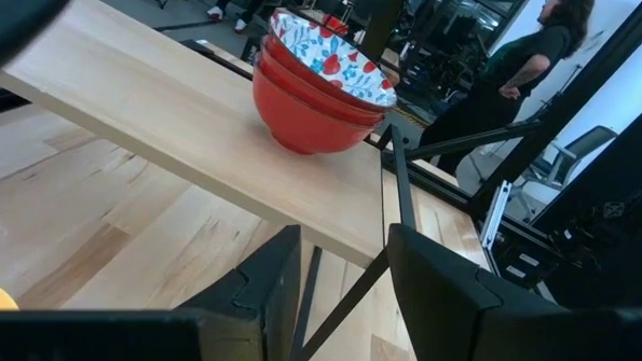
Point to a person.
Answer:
[530,58]

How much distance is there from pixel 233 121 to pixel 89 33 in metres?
0.148

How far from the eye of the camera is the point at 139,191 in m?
0.383

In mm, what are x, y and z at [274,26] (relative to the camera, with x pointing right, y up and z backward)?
(-35, 115, -259)

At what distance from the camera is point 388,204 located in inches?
11.92

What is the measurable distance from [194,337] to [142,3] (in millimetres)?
4211

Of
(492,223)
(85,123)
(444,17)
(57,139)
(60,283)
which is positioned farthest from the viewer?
(444,17)

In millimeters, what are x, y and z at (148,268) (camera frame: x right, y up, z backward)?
(-157, -80, -313)

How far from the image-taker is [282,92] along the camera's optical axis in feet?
0.784

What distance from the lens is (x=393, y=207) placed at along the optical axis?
30.3 centimetres

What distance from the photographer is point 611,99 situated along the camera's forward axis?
2986 millimetres

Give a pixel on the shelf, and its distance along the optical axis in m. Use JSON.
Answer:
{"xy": [316, 214], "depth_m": 0.239}

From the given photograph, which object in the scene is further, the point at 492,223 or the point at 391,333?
the point at 492,223

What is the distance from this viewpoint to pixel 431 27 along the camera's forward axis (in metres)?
3.048

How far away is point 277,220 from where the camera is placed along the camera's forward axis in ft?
0.744

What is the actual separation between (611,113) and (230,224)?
3642 millimetres

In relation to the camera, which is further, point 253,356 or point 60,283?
point 60,283

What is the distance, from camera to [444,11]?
10.126 feet

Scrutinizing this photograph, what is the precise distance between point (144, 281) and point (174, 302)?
0.107ft
